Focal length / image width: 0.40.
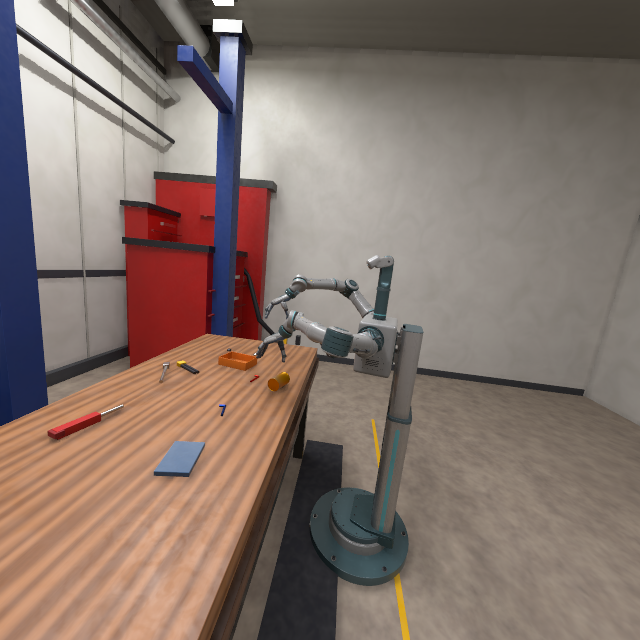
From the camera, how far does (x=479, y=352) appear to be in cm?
406.3

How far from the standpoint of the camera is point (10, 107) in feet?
4.377

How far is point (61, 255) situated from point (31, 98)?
4.300ft

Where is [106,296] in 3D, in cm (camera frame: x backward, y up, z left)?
(-336.3, 28.2, 256.3)

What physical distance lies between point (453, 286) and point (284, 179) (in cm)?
280.8

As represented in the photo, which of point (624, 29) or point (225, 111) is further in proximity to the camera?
point (624, 29)

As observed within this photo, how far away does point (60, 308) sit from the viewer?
9.307 feet

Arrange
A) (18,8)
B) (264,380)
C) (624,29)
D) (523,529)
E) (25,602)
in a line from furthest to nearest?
1. (624,29)
2. (18,8)
3. (523,529)
4. (264,380)
5. (25,602)

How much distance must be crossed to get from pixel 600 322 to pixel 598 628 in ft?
12.809

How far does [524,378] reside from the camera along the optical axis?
159.91 inches

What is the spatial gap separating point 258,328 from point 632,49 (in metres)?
5.539

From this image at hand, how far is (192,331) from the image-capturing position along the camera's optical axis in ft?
10.106

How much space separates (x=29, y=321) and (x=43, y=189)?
183.8cm

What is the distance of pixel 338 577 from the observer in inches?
52.19

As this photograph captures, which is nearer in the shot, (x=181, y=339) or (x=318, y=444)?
(x=318, y=444)

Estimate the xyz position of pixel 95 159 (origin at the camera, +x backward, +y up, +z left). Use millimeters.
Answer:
(-3016, 1728, 2417)

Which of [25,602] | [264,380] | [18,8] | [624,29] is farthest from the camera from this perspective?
[624,29]

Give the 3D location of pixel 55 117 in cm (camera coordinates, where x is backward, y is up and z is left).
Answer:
(-258.1, 186.6, 243.7)

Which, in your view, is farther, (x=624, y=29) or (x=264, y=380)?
(x=624, y=29)

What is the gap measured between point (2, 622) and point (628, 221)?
5.697 metres

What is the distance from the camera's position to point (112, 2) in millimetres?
2993

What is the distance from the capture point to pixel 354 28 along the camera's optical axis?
128.57 inches

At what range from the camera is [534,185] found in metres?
3.617
